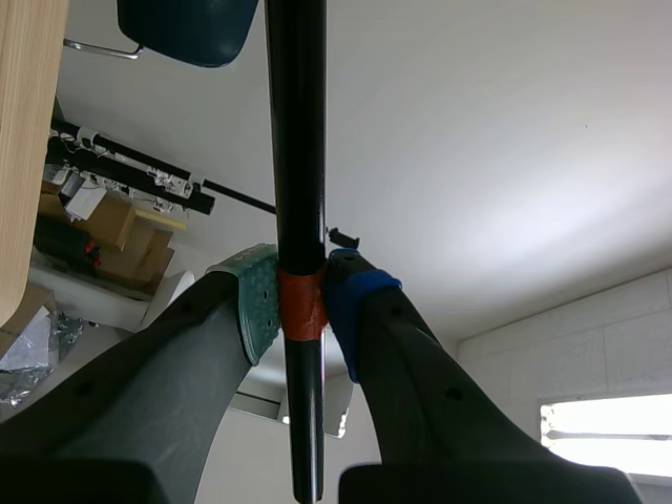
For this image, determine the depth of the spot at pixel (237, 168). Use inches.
The spot at pixel (237, 168) sits about 67.8 in away.
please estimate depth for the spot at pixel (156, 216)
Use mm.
2232 mm or so.
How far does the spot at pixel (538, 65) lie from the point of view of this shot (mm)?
Depth: 1081 mm.
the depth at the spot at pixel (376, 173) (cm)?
Somewhere near 162.8 cm.
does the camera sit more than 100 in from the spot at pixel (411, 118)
No
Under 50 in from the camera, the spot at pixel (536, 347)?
No
